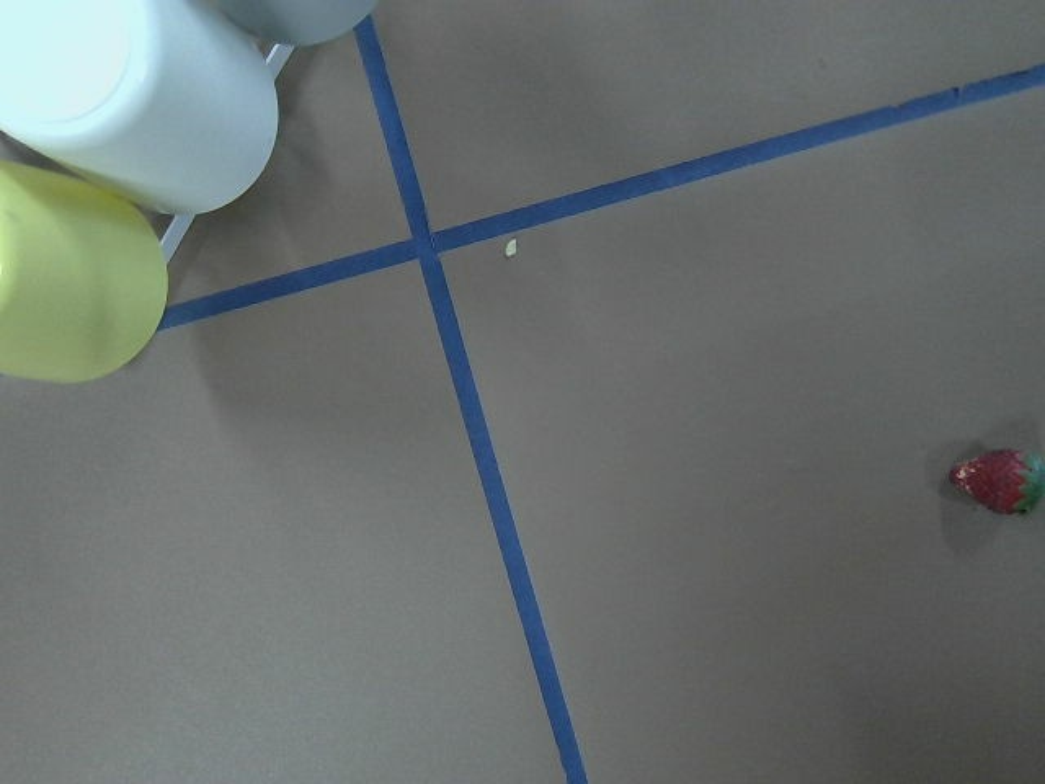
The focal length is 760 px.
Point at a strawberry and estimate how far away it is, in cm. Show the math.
Pixel: (1003, 481)
Edges: (996, 451), (996, 512)
Span in the image = 512 - 451 = 61 px
True span: about 2.8 cm
Depth = focal length * true span / span in the image = 760 * 2.8 / 61 = 34.9 cm
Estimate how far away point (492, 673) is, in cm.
36.3
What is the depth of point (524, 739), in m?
0.364
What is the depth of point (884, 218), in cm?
36.1
